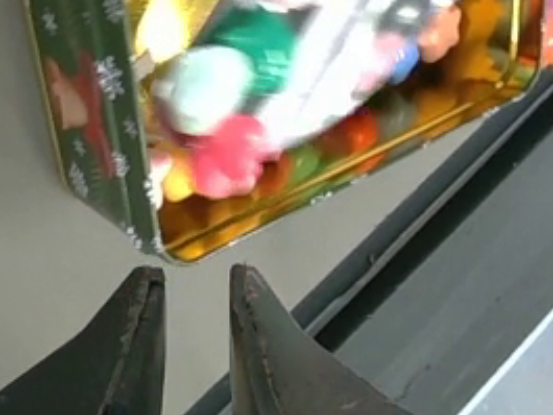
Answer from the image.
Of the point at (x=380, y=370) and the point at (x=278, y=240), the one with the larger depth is the point at (x=380, y=370).
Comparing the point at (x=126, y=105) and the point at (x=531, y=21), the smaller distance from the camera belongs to the point at (x=126, y=105).
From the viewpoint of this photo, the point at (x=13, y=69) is 22.3 cm away.
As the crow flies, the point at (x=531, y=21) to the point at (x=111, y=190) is 17.4 cm.
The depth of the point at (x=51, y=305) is 26.2 cm.
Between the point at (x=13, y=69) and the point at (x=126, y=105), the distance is 5.2 cm.
